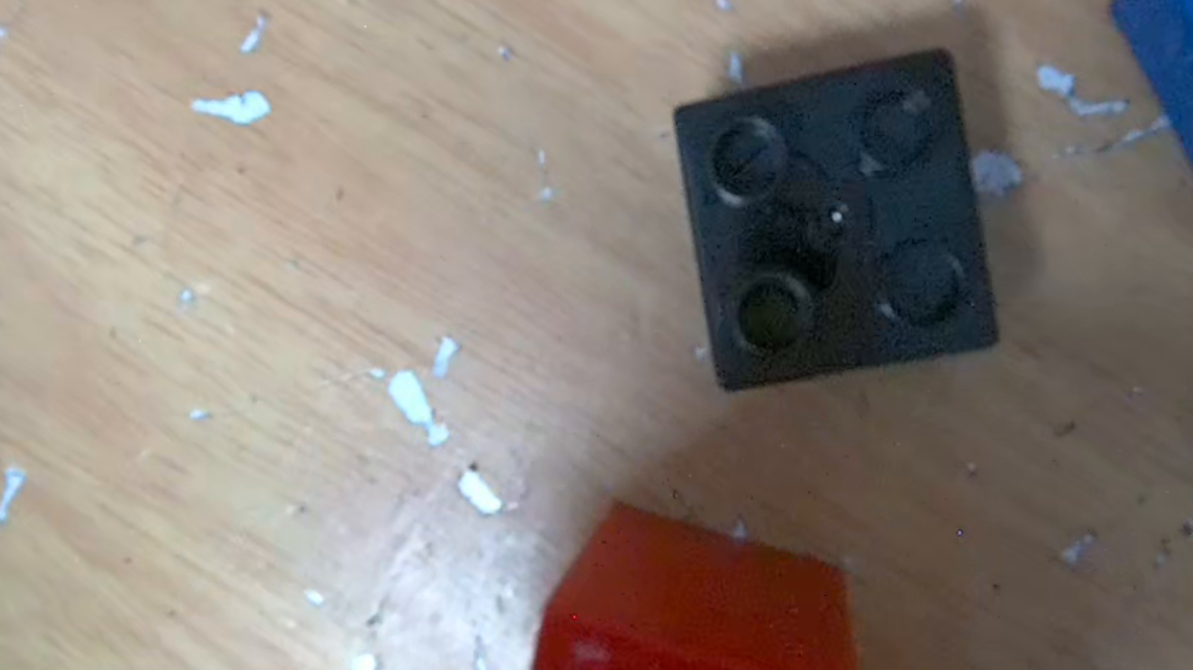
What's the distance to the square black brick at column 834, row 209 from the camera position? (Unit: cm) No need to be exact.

About 11 centimetres.

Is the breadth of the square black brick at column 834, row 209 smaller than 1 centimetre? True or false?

False

